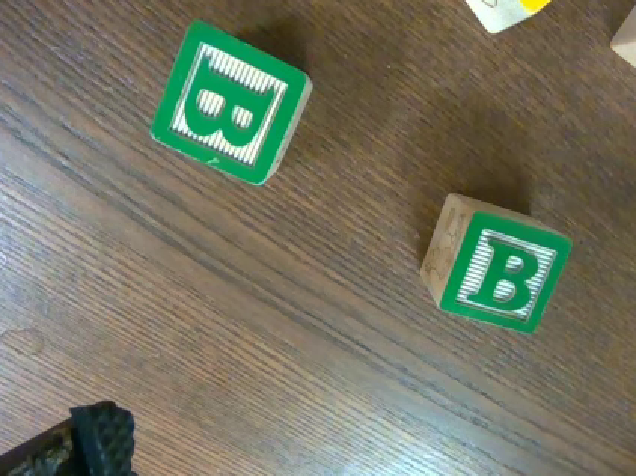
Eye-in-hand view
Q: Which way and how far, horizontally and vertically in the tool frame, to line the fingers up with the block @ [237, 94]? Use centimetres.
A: 3.2 left, 5.5 up
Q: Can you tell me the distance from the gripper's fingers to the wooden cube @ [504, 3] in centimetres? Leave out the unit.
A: 10.9
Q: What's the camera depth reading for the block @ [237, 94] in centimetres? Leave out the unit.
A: 11.8
